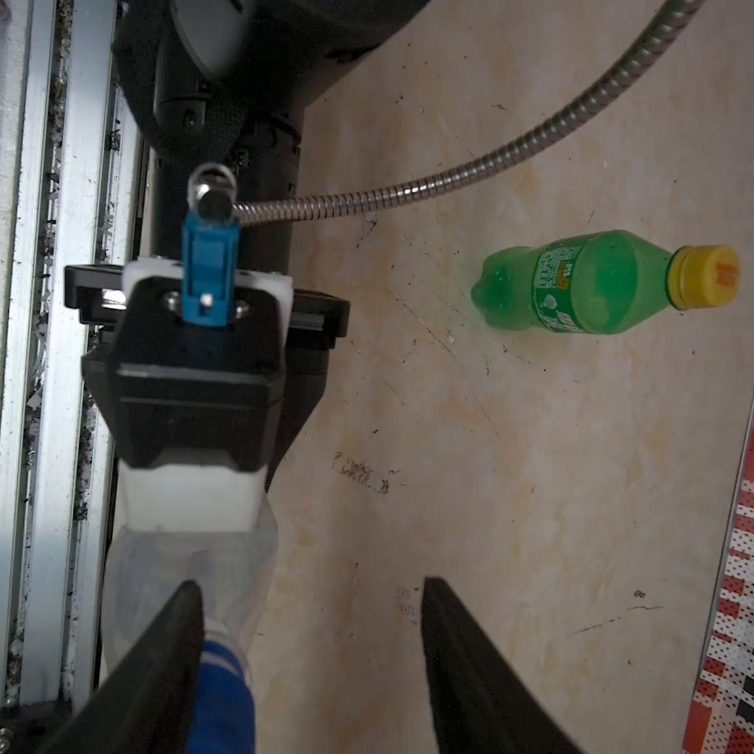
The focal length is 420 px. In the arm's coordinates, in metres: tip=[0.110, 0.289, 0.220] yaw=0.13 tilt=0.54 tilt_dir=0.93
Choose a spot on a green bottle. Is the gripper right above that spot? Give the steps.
Green bottle: pixel (589, 284)
Spot straight below the gripper: (198, 422)
Offset right in the picture ≈ 0.219 m
Offset up in the picture ≈ 0.087 m
Picture right, in the arm's axes = (cos(yaw), sin(yaw)) = (cos(0.13), sin(0.13)) = (0.992, 0.130)
Picture up, in the arm's axes = (-sin(yaw), cos(yaw)) = (-0.130, 0.992)
Move = offset right · picture right + offset up · picture up = 0.219 · (0.992, 0.130) + 0.087 · (-0.130, 0.992) = (0.206, 0.115) m
Target = tip + move = (0.110, 0.289) + (0.206, 0.115) = (0.316, 0.404) m
Length of the move = √(0.206² + 0.115²) = 0.236 m
Lined up (within 0.02 m)? 0.236 ≥ 0.02, so no
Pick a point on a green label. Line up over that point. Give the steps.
Green label: pixel (555, 262)
Spot straight below the gripper: (198, 422)
Offset right in the picture ≈ 0.218 m
Offset up in the picture ≈ 0.102 m
Picture right, in the arm's axes = (cos(yaw), sin(yaw)) = (cos(0.13), sin(0.13)) = (0.992, 0.130)
Picture up, in the arm's axes = (-sin(yaw), cos(yaw)) = (-0.130, 0.992)
Move = offset right · picture right + offset up · picture up = 0.218 · (0.992, 0.130) + 0.102 · (-0.130, 0.992) = (0.203, 0.130) m
Target = tip + move = (0.110, 0.289) + (0.203, 0.130) = (0.313, 0.419) m
Length of the move = √(0.203² + 0.130²) = 0.241 m
Lined up already (within 0.02 m)? 0.241 ≥ 0.02, so no
